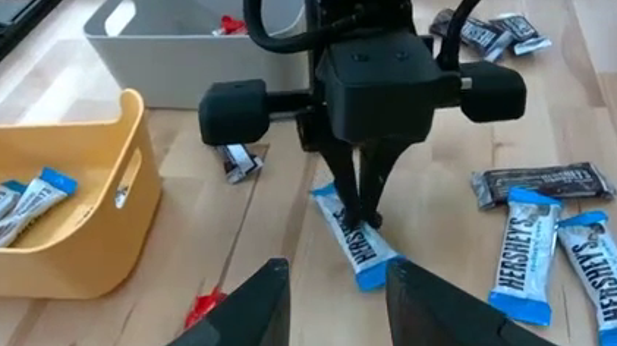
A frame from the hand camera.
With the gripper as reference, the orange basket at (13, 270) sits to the left.
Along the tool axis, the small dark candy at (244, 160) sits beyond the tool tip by 10.3 in.
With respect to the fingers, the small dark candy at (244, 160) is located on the left.
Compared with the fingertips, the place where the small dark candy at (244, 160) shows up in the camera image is higher.
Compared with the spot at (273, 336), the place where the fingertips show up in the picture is higher.
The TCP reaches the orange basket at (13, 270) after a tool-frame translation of 6.9 in left, 3.2 in down and 5.8 in forward.
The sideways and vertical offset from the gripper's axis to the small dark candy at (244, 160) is 2.0 in left and 1.8 in down.
